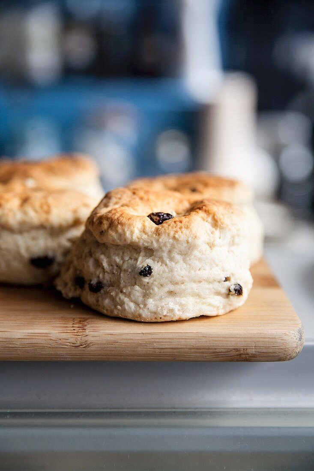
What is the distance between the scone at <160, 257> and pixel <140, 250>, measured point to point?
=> 9 millimeters.
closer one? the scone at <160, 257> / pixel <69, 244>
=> The scone at <160, 257>.
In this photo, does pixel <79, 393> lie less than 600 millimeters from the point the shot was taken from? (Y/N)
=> Y.
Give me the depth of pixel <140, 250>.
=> 295 millimeters.
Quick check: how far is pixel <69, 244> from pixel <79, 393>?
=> 78 millimeters.
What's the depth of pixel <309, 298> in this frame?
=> 332 millimeters.
